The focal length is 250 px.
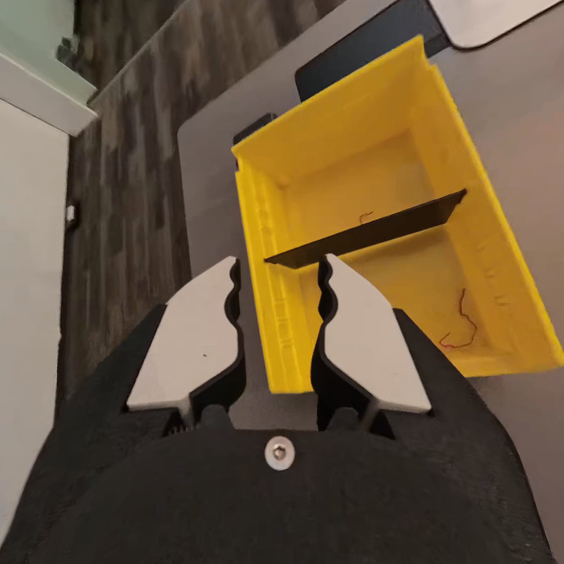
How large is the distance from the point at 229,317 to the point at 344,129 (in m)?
0.300

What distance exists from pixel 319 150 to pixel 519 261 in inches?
9.66

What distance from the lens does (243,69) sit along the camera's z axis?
1.524m

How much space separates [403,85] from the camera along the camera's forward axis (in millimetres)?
252

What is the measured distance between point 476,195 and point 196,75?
2.219m

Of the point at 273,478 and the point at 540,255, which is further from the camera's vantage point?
the point at 540,255

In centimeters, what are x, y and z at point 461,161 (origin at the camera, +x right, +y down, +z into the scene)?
(15.0, -10.0, 20.7)

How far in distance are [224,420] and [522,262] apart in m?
0.210

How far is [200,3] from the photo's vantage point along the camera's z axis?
185.9 centimetres

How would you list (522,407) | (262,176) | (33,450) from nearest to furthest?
(522,407) < (262,176) < (33,450)

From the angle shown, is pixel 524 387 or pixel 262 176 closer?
pixel 524 387

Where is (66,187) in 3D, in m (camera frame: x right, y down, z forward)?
(-2.176, -0.961, 2.561)

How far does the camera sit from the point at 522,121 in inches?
10.13

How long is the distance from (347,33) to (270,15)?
1661 mm

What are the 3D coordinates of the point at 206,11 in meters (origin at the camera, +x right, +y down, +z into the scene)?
(-0.546, -1.973, 1.802)

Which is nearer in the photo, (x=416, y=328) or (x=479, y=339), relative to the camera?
(x=416, y=328)

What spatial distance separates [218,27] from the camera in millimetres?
1707

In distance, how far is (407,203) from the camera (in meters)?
0.298

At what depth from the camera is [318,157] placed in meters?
0.332

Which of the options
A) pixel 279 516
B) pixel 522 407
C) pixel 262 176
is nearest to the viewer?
pixel 279 516

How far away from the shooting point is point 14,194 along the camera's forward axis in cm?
207.5

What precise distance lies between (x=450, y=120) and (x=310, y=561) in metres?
0.276

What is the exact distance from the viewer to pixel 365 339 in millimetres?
80
